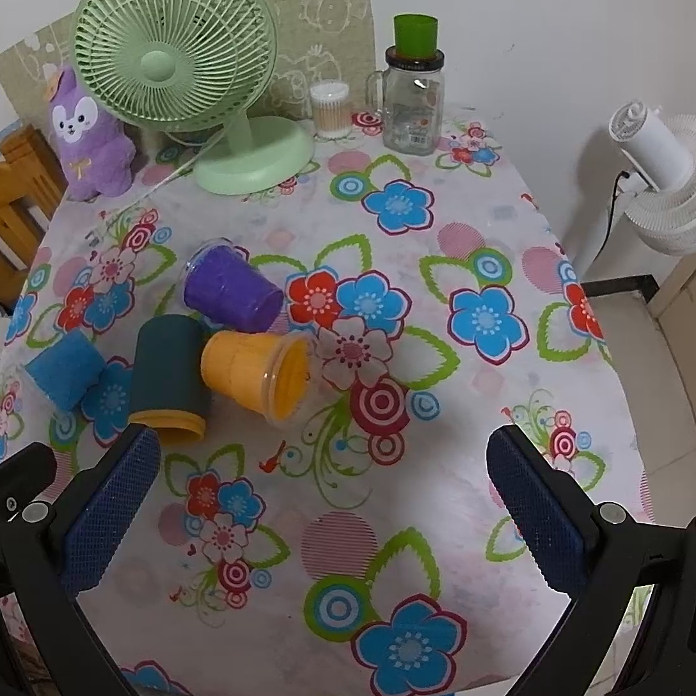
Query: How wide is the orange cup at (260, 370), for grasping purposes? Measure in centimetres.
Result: ~6 cm
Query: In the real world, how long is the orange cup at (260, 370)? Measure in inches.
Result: ~4 in
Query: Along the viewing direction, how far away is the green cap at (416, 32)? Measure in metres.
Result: ~0.35 m
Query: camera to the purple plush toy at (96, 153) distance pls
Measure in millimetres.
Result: ~470 mm
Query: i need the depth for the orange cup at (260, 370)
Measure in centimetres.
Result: ~28 cm
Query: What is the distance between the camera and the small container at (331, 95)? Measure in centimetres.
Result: ~47 cm
